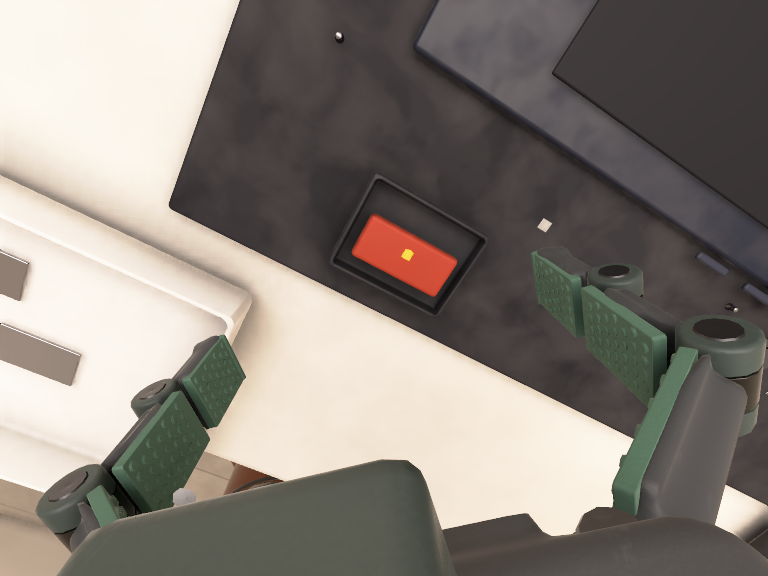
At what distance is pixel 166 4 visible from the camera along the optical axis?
0.230 m

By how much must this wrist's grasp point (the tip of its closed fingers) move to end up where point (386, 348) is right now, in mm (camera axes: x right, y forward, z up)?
(4, 153, -38)

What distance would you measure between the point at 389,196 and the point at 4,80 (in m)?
0.255

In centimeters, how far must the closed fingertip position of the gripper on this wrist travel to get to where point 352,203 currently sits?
12.2

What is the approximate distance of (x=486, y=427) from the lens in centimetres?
35.9

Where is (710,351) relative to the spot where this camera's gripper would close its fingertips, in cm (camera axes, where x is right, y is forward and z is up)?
(7.4, -8.7, -0.1)

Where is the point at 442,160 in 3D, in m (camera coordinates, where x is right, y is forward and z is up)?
(0.039, 0.258, 0.086)

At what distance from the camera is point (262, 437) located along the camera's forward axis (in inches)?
14.12

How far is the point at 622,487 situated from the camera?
0.208ft

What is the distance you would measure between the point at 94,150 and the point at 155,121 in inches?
1.91

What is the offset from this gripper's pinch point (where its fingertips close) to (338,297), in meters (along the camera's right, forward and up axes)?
(-0.035, 0.134, 0.006)

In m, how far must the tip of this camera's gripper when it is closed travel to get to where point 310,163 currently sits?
0.138

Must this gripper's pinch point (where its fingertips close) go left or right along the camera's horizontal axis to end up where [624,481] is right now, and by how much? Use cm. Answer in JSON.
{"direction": "right", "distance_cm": 4.2}

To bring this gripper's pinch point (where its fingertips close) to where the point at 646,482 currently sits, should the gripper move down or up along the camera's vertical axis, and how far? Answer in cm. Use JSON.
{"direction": "down", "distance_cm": 1.9}

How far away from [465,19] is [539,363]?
254 millimetres

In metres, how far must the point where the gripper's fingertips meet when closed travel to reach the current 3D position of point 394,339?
0.153

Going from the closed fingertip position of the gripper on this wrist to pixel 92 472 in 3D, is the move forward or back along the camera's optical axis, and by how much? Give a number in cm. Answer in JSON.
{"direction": "back", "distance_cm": 6.7}

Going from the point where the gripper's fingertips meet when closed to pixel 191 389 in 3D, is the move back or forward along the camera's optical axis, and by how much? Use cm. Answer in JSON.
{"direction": "back", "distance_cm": 2.8}

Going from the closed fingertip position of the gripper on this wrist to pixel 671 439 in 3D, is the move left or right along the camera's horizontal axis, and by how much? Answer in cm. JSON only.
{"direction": "right", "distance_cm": 5.3}

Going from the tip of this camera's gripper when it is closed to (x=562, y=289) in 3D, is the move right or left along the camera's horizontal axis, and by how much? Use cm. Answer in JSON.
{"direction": "right", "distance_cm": 6.6}
